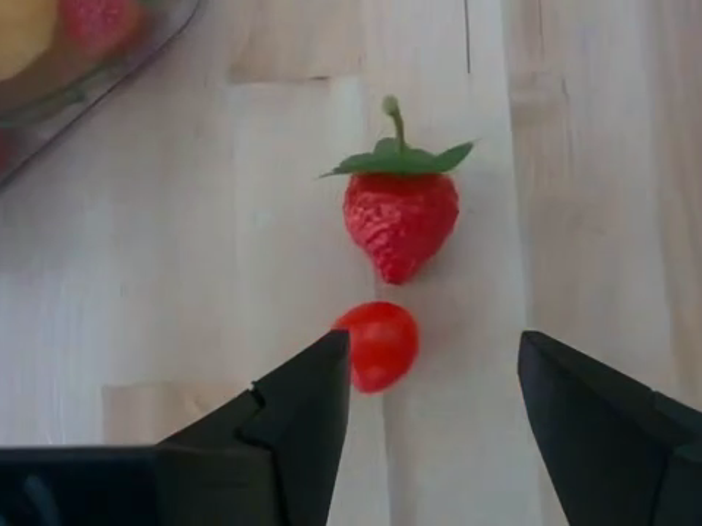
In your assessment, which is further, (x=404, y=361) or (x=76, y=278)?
(x=76, y=278)

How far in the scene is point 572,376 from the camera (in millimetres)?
77

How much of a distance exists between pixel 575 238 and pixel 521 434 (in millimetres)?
62

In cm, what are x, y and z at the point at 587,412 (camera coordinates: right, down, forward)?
(3.8, 2.4, 7.3)

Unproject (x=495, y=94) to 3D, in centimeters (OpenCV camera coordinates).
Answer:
(4.5, -5.3, 14.6)

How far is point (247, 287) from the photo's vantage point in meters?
0.149

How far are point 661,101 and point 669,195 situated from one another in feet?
0.098

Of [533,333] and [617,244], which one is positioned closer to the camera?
[533,333]

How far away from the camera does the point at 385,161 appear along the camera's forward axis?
123 mm

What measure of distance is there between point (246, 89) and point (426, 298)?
0.087 meters

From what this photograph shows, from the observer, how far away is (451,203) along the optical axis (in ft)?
0.411

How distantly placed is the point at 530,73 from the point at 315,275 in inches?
3.64

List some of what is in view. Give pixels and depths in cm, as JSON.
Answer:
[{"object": "strawberry", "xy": [399, 219], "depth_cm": 12.2}]

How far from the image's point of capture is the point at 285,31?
154 mm

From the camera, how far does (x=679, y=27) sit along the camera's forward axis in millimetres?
140

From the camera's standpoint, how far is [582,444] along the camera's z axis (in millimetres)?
74

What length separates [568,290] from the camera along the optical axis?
0.459 feet

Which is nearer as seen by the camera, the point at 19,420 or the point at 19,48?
the point at 19,48
